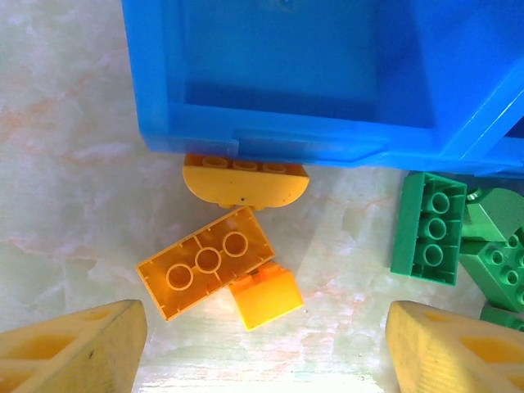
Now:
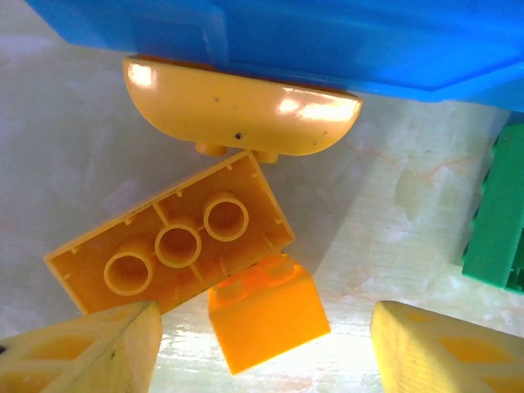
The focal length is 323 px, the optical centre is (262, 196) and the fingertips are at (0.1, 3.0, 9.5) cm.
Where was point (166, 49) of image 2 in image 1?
[205, 153]
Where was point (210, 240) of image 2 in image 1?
[226, 256]
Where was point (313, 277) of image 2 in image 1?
[294, 280]
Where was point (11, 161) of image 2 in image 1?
[105, 217]
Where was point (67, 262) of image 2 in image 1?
[147, 269]
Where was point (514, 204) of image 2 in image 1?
[411, 224]
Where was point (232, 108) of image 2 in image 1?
[239, 186]
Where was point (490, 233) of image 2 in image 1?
[401, 244]
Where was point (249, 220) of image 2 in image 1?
[248, 244]
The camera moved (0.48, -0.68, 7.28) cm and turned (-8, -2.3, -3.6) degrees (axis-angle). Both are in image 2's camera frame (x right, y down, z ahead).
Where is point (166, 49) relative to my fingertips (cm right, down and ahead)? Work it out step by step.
Same point in image 1: (205, 153)
Lens distortion: small
Corrected for the turn = (205, 153) rotated by (8, 2.3, 3.6) degrees = (221, 103)
Parallax in x = 221 - 166 = 55 px
Pixels from centre = 221 - 262 = -41 px
Depth = (focal length * move right - pixels from centre * move ahead) / parallax = (323 * 0.48 - (-41) * 7.28) / 55 = (155.04 - (-298.48)) / 55 = 453.52 / 55 = 8.2 cm
Right of the camera = (x - centre x) * depth / focal length = (166 - 262) * 8.2 / 323 = -2.4 cm
Down from the camera = (y - centre y) * depth / focal length = (49 - 196) * 8.2 / 323 = -3.7 cm
From the fingertips = (right, down, depth) - fingertips = (-2.4, -3.7, 8.2) - (0.1, 3.0, 9.5) = (-2.5, -6.7, -1.3) cm
Would the fingertips close on that exact spot? no
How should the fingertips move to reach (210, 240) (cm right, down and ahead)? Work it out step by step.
Same point in image 1: (226, 256)
Lens distortion: small
Corrected for the turn = (226, 256) rotated by (8, 2.3, 3.6) degrees = (237, 208)
Parallax in y = 208 - 240 = -32 px
Pixels from centre = 208 - 196 = 12 px
Depth = (focal length * move down - pixels from centre * move ahead) / parallax = (323 * (-0.68) - 12 * 7.28) / (-32) = (-219.64 - 87.36) / (-32) = -307 / (-32) = 9.6 cm
Right of the camera = (x - centre x) * depth / focal length = (210 - 262) * 9.6 / 323 = -1.5 cm
Down from the camera = (y - centre y) * depth / focal length = (240 - 196) * 9.6 / 323 = 1.3 cm
From the fingertips = (right, down, depth) - fingertips = (-1.5, 1.3, 9.6) - (0.1, 3.0, 9.5) = (-1.6, -1.7, 0.1) cm
Would the fingertips close on that exact spot? maybe
